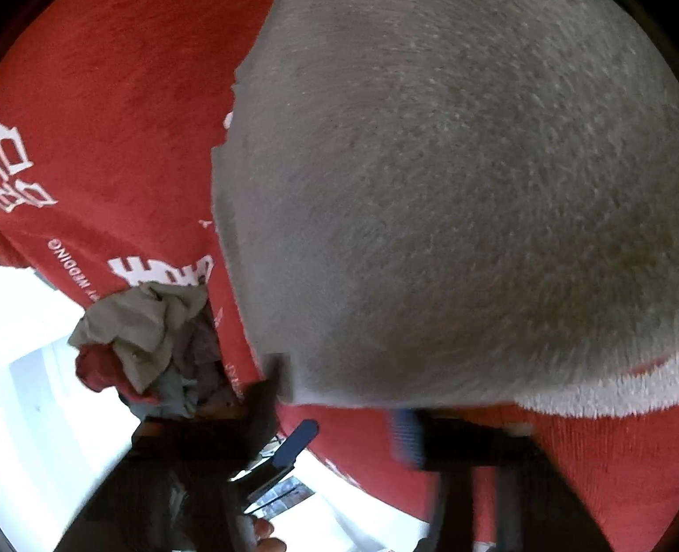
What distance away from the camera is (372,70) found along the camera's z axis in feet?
0.216

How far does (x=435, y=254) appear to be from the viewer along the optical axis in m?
0.074

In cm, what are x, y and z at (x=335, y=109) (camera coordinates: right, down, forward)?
(-0.1, -6.0, 8.4)

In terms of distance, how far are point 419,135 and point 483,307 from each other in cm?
5.0

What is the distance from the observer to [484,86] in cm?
4.5

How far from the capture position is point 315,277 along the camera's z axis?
0.409ft

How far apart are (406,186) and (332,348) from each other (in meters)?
0.086

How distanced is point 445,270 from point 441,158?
3.1cm

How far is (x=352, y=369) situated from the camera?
121 mm

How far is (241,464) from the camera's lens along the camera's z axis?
0.062 m

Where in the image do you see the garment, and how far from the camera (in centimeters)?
[450, 202], 6.5 centimeters

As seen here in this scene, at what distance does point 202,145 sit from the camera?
0.261 meters

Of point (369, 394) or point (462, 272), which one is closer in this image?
point (462, 272)

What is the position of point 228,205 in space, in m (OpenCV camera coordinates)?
(-0.100, -0.065, 0.226)

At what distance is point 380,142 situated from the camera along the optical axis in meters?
0.075

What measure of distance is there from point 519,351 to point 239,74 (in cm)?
27.3

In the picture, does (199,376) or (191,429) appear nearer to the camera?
(191,429)

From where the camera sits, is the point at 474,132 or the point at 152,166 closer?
the point at 474,132
